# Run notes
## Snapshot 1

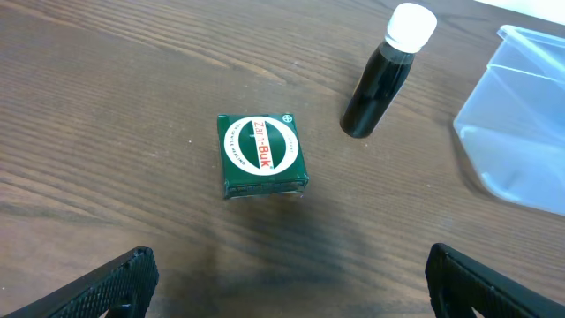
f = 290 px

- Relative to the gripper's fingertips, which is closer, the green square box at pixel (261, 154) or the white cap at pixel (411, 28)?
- the green square box
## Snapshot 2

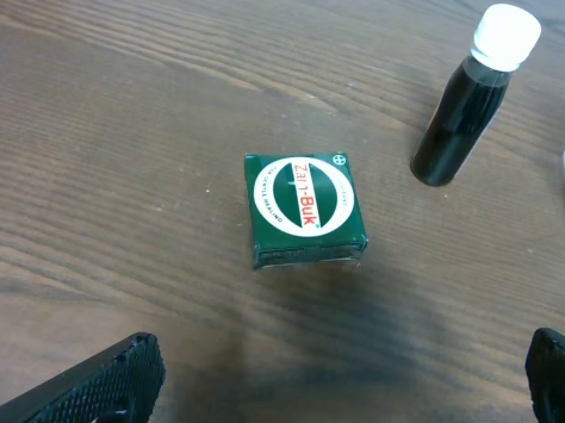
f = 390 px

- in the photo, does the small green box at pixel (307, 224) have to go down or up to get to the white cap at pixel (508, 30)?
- up
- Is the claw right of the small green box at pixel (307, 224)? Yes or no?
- yes
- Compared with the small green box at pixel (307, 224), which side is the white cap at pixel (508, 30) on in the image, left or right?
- right
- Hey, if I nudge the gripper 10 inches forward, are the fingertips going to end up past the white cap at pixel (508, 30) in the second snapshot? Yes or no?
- yes
